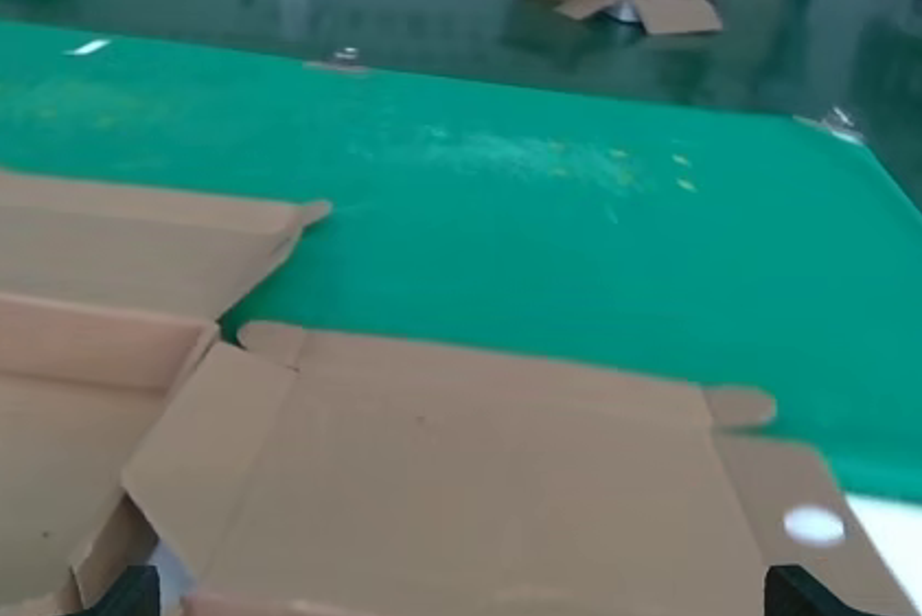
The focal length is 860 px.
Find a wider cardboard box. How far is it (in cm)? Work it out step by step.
Pixel: (439, 542)
Edges: (156, 527), (876, 555)
Apparent span = sqrt((876 - 156)^2 + (555 - 527)^2) = 721 px
True span ≈ 29.9 cm
Distance = focal length * true span / apparent span = 860 * 29.9 / 721 = 35.7 cm
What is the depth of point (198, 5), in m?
3.770
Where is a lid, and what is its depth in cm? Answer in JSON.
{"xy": [36, 235], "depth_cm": 58.8}
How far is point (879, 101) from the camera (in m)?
3.092
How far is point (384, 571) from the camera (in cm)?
33.9
